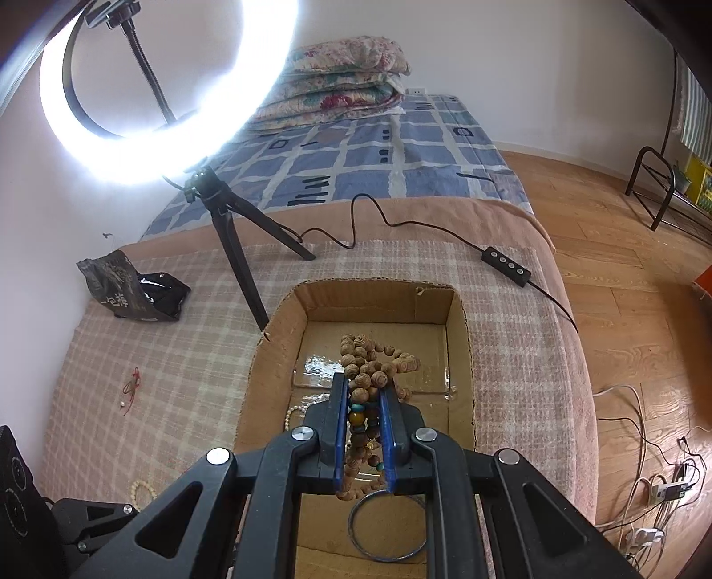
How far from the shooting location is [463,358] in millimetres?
211

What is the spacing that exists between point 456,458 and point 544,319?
0.281 meters

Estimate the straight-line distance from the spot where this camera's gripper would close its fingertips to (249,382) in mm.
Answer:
128

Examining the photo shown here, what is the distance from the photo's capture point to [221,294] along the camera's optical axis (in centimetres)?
37.4

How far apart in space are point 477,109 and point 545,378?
1.439 m

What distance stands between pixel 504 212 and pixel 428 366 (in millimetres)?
307

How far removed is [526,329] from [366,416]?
242 mm

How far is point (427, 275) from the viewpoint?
33.0cm

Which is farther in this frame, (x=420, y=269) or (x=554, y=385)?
(x=420, y=269)

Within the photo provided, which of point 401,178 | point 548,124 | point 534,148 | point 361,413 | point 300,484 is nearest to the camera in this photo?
point 300,484

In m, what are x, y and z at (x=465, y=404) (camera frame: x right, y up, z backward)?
(0.082, -0.073, -0.190)

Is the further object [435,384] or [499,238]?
[499,238]

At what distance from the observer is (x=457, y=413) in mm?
206

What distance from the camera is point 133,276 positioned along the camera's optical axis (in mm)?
288

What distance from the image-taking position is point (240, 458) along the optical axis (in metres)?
0.070

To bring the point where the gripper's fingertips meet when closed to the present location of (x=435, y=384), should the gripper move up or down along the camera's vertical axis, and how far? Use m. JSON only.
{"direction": "down", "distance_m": 0.034}

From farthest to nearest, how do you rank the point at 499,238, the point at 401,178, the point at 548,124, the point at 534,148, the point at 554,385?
the point at 534,148 → the point at 548,124 → the point at 401,178 → the point at 499,238 → the point at 554,385

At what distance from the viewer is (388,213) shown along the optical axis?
414 millimetres

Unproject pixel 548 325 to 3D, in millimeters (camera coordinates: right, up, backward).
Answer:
(221, -18, -261)

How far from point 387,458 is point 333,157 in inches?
27.66

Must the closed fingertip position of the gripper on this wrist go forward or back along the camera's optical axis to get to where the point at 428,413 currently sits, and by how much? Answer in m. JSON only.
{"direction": "forward", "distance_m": 0.103}

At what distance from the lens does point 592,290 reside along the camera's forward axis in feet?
2.082

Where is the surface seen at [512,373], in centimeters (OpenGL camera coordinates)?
(15.7, -6.5, -24.1)

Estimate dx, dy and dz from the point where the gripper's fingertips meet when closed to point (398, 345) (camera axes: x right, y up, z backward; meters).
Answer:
(0.041, 0.000, -0.148)

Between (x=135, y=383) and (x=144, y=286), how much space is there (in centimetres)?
15.0

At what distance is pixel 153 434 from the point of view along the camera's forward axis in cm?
25.5

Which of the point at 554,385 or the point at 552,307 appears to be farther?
the point at 552,307
